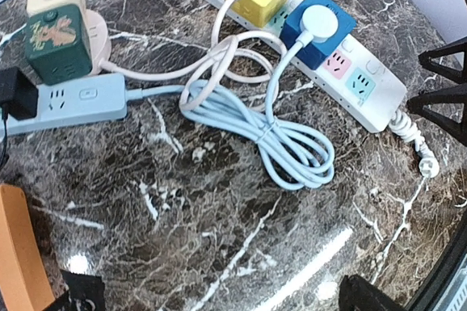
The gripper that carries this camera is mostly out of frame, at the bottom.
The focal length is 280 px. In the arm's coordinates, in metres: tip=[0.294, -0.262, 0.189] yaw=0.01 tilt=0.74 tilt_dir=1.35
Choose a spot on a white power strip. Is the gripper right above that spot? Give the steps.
White power strip: at (372, 108)
Where the gripper would land: (191, 257)
Offset right in the image ≈ 0.216 m
Offset up in the image ≈ 0.161 m
Image right, in the arm's axes = (cos(yaw), sin(yaw)) = (cos(0.01), sin(0.01)) = (1.000, 0.010)
Image up, in the arm's axes = (-sin(yaw), cos(yaw)) = (-0.010, 1.000)
Move = offset right * image right + offset up * image up = 0.216 * (1.000, 0.010) + 0.161 * (-0.010, 1.000) = (0.214, 0.163) m
Target = tip + move = (0.294, -0.262) + (0.214, 0.163) = (0.508, -0.099) m
Distance to move = sqrt(0.214^2 + 0.163^2) = 0.269 m
Lined up (within 0.02 m)? 0.269 >= 0.02, so no
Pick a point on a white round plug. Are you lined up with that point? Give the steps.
White round plug: at (319, 20)
Where the gripper would land: (191, 257)
Offset right in the image ≈ 0.109 m
Offset up in the image ≈ 0.213 m
Image right, in the arm's axes = (cos(yaw), sin(yaw)) = (cos(0.01), sin(0.01)) = (1.000, 0.010)
Image up, in the arm's axes = (-sin(yaw), cos(yaw)) = (-0.010, 1.000)
Move = offset right * image right + offset up * image up = 0.109 * (1.000, 0.010) + 0.213 * (-0.010, 1.000) = (0.107, 0.214) m
Target = tip + move = (0.294, -0.262) + (0.107, 0.214) = (0.401, -0.048) m
Distance to move = sqrt(0.107^2 + 0.214^2) = 0.239 m
Lined up (within 0.02 m)? 0.239 >= 0.02, so no
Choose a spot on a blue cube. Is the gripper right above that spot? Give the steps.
Blue cube: at (315, 52)
Where the gripper would land: (191, 257)
Offset right in the image ≈ 0.118 m
Offset up in the image ≈ 0.197 m
Image right, in the arm's axes = (cos(yaw), sin(yaw)) = (cos(0.01), sin(0.01)) = (1.000, 0.010)
Image up, in the arm's axes = (-sin(yaw), cos(yaw)) = (-0.010, 1.000)
Move = offset right * image right + offset up * image up = 0.118 * (1.000, 0.010) + 0.197 * (-0.010, 1.000) = (0.116, 0.198) m
Target = tip + move = (0.294, -0.262) + (0.116, 0.198) = (0.410, -0.064) m
Distance to move = sqrt(0.116^2 + 0.198^2) = 0.229 m
Lined up (within 0.02 m)? 0.229 >= 0.02, so no
